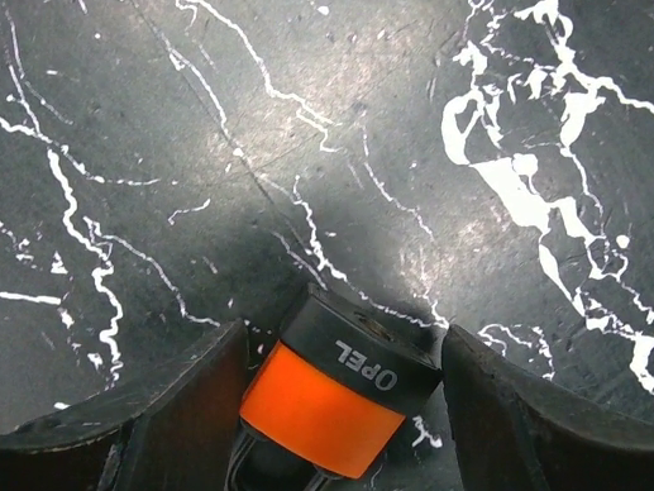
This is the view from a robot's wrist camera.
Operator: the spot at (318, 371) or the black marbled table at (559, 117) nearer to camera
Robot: the spot at (318, 371)
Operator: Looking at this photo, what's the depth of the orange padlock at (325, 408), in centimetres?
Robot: 12.7 centimetres
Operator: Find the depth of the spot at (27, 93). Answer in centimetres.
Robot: 14.1 centimetres
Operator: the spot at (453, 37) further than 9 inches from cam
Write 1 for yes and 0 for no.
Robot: 0
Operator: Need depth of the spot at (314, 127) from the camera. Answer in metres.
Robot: 0.148 metres
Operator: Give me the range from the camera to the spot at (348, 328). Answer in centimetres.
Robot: 12.5 centimetres
